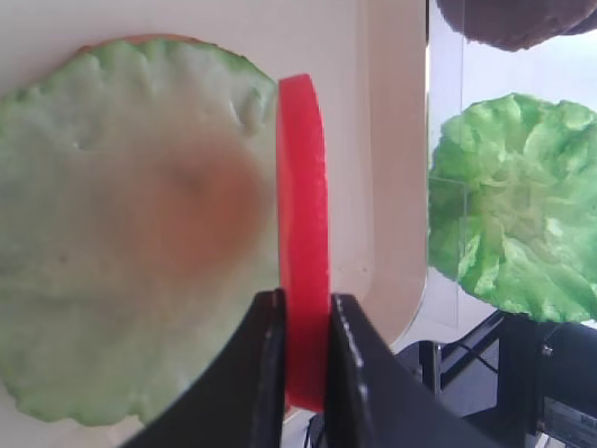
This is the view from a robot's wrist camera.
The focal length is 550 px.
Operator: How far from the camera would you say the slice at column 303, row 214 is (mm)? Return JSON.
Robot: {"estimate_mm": 96}
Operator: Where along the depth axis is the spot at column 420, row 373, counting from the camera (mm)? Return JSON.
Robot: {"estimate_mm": 1678}
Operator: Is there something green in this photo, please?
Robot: Yes, there is.
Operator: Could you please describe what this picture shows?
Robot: A dark gripper holds a thin red piece above a pale container with a green-edged round item in it, with another ruffled green piece off to the right.
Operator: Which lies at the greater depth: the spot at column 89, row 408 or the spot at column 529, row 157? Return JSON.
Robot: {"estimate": "spot at column 529, row 157"}
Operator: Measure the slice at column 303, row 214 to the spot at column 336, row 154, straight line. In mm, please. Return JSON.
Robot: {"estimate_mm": 144}
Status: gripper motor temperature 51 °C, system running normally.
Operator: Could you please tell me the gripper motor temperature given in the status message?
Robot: The gripper motor temperature is 51 °C.
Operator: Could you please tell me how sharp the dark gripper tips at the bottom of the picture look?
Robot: Somewhat blurry.
